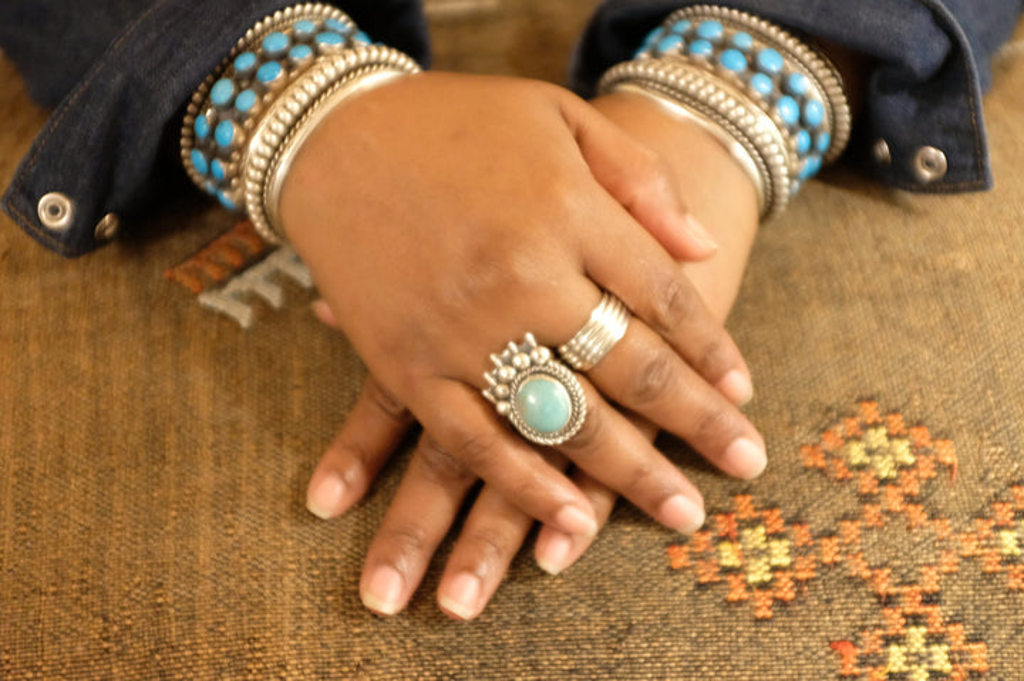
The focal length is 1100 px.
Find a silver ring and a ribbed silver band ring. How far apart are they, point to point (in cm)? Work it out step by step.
Silver ring: pixel (536, 393), depth ≈ 36.8 cm
Ribbed silver band ring: pixel (596, 334), depth ≈ 37.8 cm
Offset in the image plane ≈ 2.8 cm
Depth offset = 37.8 - 36.8 = 1.0 cm
Distance = √(offset in the image plane² + depth offset²) = √(2.8² + 1.0²) = 3.0 cm
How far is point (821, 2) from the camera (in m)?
0.437
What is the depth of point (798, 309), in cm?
42.9
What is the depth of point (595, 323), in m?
0.378
